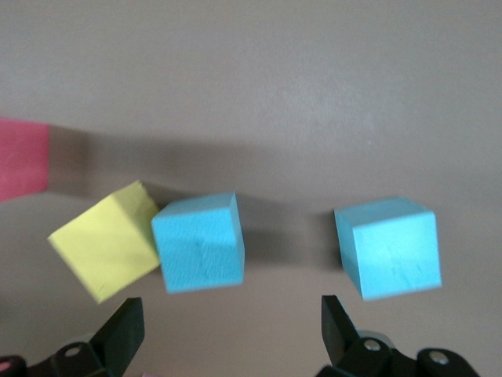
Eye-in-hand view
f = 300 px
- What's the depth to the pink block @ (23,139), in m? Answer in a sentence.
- The distance between the lens and the pink block @ (23,139) is 0.237 m.
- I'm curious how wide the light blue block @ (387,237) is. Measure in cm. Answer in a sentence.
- To grasp the light blue block @ (387,237), the gripper must open about 7.4 cm.
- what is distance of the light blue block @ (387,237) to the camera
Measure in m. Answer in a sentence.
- In this image, the depth of the light blue block @ (387,237) is roughly 0.217 m.
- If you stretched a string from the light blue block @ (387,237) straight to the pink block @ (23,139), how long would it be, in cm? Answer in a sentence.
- The light blue block @ (387,237) and the pink block @ (23,139) sit about 28.8 cm from each other.
